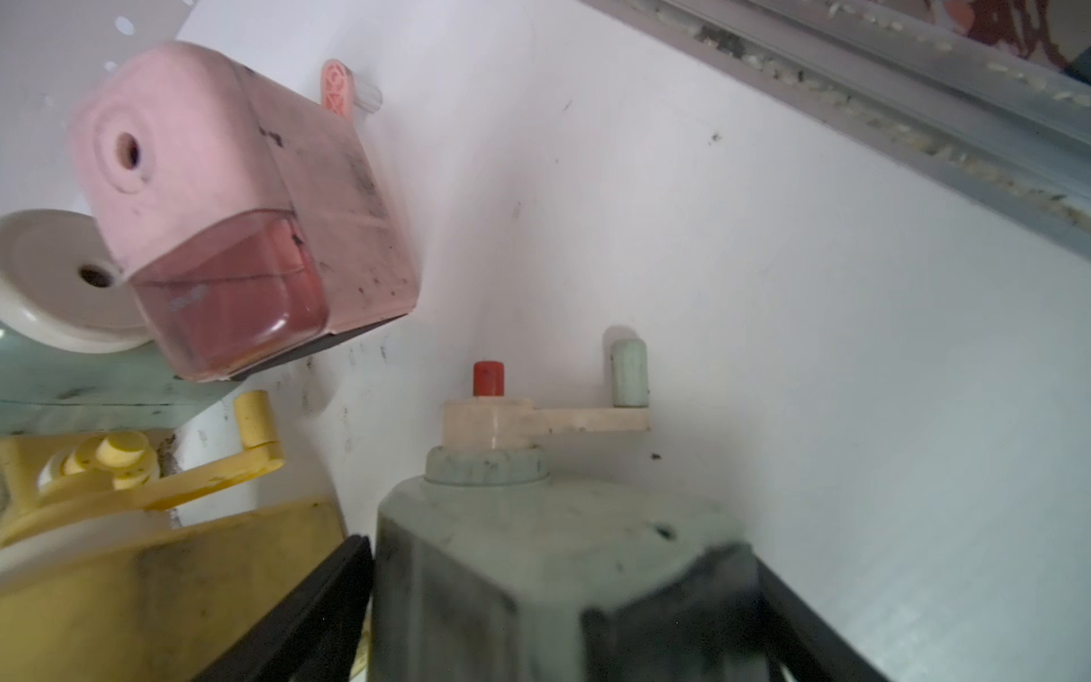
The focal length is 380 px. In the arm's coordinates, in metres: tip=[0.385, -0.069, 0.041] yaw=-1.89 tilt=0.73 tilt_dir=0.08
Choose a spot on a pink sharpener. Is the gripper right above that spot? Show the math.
Pink sharpener: at (255, 245)
Spot straight below the gripper: (577, 523)
Gap right in the image: about -0.072 m
Gap up in the image: about 0.073 m
Image right, in the arm's axes = (cos(yaw), sin(yaw)) = (cos(-1.89), sin(-1.89)) = (-0.314, -0.949)
Image up, in the arm's axes = (-sin(yaw), cos(yaw)) = (0.949, -0.314)
Move = gap right * image right + gap up * image up = -0.072 * (-0.314, -0.949) + 0.073 * (0.949, -0.314) = (0.092, 0.045) m
Target = tip + move = (0.385, -0.069) + (0.092, 0.045) = (0.477, -0.024) m
Length of the move = sqrt(0.092^2 + 0.045^2) = 0.102 m
Lined up (within 0.02 m)? 0.102 >= 0.02, so no
